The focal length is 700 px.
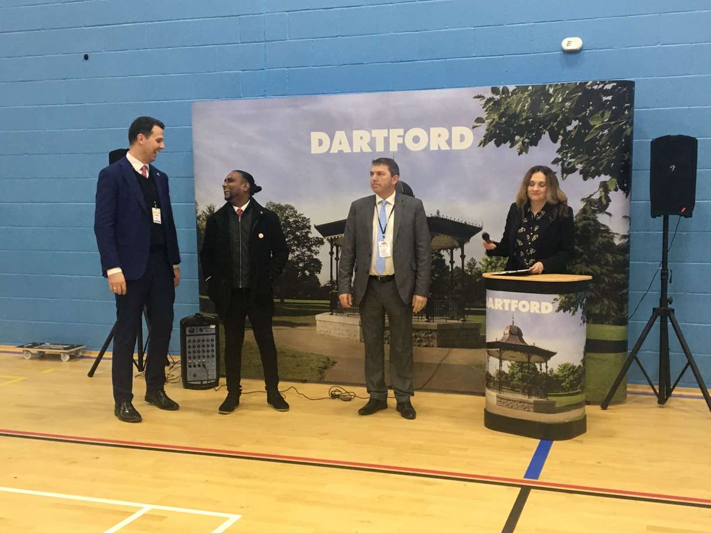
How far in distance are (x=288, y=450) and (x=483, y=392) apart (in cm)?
171

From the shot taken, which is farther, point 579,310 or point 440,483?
point 579,310

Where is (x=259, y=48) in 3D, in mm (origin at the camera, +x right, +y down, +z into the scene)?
(-795, -1810, 5881)

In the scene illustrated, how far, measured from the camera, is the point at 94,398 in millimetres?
4936

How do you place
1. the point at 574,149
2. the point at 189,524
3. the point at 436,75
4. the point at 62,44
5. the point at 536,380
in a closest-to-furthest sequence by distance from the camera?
the point at 189,524, the point at 536,380, the point at 574,149, the point at 436,75, the point at 62,44

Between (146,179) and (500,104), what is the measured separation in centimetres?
238

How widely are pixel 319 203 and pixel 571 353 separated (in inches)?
84.8

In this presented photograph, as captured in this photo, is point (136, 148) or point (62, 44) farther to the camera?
point (62, 44)

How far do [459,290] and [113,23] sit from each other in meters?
3.94

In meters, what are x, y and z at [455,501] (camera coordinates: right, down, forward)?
(0.43, 1.02, 3.04)

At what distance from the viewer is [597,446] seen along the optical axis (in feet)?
12.4

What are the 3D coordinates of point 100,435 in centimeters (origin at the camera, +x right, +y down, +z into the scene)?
(-148, 98, 405)

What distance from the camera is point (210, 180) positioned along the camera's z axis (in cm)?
539

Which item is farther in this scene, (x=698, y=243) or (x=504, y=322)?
(x=698, y=243)

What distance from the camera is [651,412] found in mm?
4475

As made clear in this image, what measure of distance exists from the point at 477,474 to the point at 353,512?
0.74 meters

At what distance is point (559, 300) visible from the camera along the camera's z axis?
3.88m

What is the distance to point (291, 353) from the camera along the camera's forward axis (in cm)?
529

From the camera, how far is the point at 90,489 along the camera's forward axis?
321 cm

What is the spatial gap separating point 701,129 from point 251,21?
11.7ft

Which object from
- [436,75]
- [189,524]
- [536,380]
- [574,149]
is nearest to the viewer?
[189,524]

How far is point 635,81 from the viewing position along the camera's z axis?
5.00m

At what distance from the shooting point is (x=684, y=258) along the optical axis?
4996 mm
